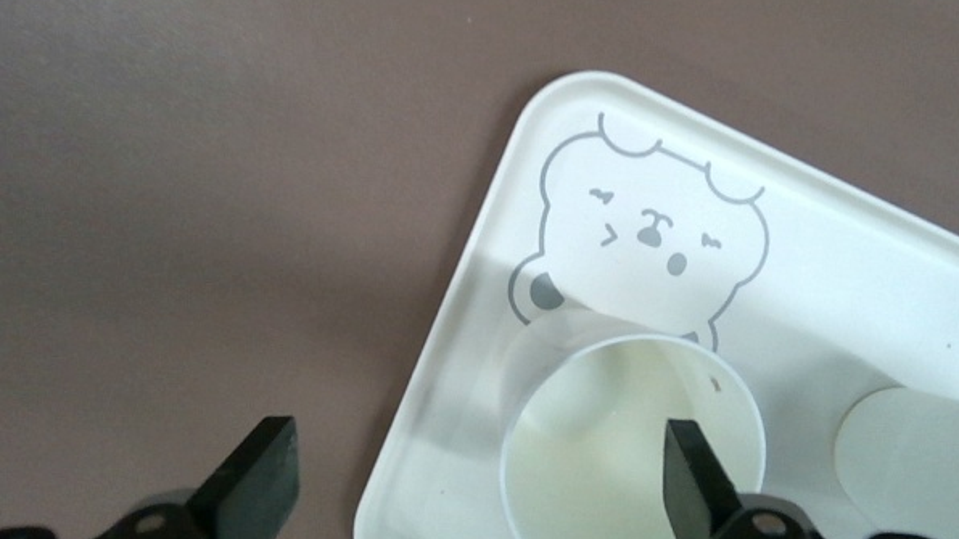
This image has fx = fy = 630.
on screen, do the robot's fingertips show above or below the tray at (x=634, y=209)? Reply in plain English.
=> In the picture, the robot's fingertips are below the tray at (x=634, y=209).
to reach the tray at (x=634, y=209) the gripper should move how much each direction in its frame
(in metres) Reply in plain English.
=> You'd move 0.056 m right, 0.058 m up and 0.091 m forward.
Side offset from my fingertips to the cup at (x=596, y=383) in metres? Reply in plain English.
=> 0.041 m right, more or less.
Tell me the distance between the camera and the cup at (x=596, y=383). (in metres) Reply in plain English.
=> Roughly 0.248 m from the viewpoint.
